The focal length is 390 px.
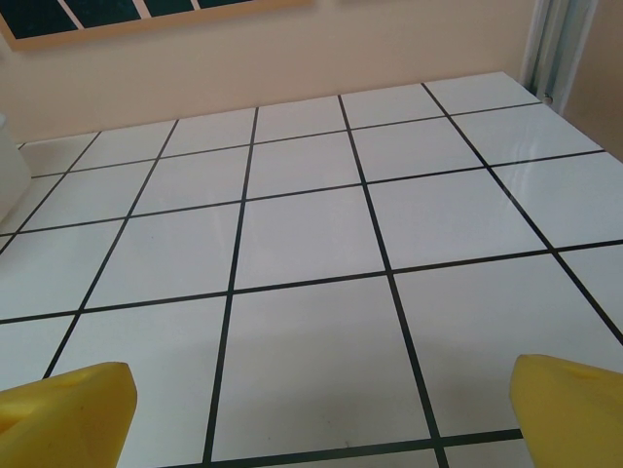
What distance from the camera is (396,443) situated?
16.3cm

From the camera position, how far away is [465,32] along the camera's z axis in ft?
1.402

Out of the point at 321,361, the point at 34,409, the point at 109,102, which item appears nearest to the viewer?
the point at 34,409

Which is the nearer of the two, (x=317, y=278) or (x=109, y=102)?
(x=317, y=278)

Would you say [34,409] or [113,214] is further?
[113,214]

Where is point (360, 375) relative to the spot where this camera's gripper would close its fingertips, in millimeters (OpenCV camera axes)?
(22, 33, 95)

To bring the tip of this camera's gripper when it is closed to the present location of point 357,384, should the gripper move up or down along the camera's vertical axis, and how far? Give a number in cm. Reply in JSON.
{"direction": "down", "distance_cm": 3.6}

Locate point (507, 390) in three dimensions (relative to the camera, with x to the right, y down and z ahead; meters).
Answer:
(0.089, 0.069, 0.173)

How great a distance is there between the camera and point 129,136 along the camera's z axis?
45.1cm

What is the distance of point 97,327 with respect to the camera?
23.5 cm

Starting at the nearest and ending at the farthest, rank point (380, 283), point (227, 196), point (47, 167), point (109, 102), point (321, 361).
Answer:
point (321, 361)
point (380, 283)
point (227, 196)
point (47, 167)
point (109, 102)

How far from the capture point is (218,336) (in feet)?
0.714

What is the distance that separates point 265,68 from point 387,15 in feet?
0.480

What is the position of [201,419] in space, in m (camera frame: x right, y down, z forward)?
(-0.052, 0.086, 0.182)

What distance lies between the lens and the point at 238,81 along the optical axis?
0.448 meters

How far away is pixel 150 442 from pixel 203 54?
39.3 centimetres

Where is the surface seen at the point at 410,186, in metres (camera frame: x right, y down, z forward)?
(0.078, -0.040, 0.302)

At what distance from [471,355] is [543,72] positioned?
0.381 m

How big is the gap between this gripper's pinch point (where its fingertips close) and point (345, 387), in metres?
0.100

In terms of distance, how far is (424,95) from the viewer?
1.410ft

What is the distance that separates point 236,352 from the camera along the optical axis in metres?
0.208

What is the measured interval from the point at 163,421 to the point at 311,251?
132 mm

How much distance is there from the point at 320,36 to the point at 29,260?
355 mm

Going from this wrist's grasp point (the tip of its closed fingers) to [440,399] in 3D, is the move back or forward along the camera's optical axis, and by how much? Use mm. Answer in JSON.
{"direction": "forward", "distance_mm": 81}

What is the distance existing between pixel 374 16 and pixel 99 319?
0.393 m

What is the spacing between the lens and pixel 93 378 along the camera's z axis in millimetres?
80

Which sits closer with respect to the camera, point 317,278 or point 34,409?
point 34,409
